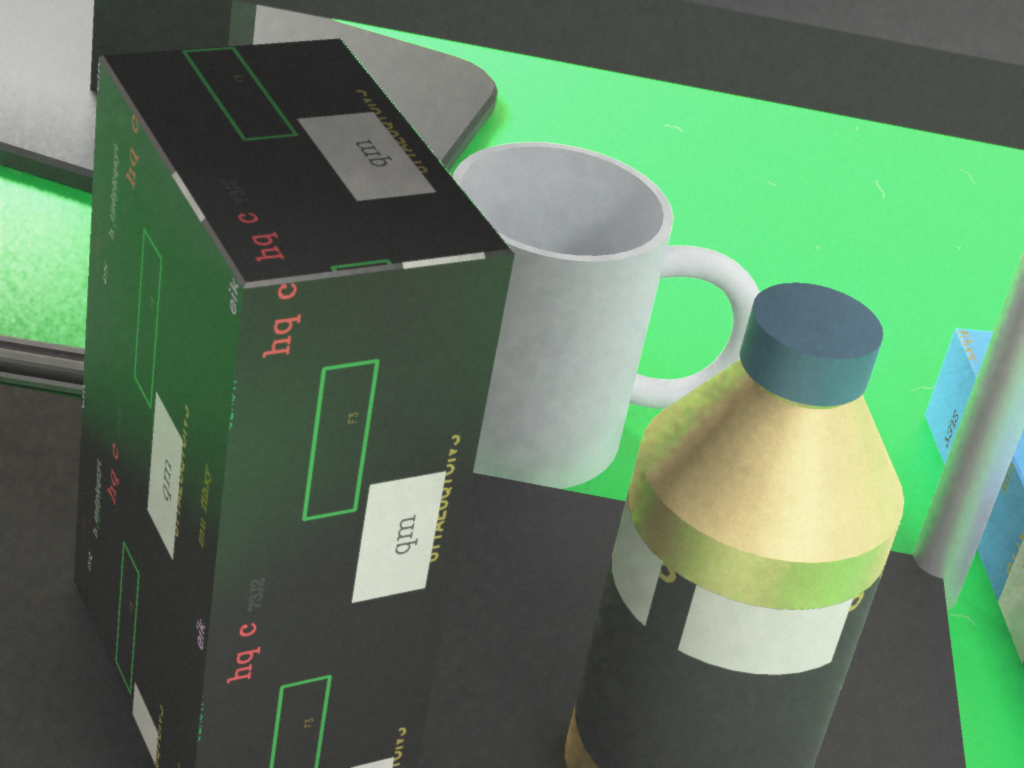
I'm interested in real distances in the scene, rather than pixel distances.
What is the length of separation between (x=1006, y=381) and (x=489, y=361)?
0.200 metres

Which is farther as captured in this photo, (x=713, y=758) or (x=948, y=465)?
(x=948, y=465)

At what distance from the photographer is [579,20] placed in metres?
0.296

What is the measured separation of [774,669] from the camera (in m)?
0.475

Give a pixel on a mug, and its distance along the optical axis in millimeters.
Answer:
(580,306), 605 millimeters

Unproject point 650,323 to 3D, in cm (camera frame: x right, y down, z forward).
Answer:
(5.0, -2.2, 73.4)

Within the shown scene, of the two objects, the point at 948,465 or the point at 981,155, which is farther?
the point at 981,155

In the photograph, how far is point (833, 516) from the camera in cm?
45.7

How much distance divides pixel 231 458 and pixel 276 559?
0.034 metres

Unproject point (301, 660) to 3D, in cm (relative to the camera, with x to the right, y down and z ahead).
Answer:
(-4.9, 6.4, 47.2)

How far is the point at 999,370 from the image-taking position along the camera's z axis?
1.899ft

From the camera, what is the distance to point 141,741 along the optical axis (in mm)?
516

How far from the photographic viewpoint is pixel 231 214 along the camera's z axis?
16.49 inches

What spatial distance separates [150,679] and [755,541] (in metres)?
0.156

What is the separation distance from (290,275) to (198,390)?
44 millimetres

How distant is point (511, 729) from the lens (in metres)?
0.540

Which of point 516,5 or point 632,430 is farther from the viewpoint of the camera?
point 632,430

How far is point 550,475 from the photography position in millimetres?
643
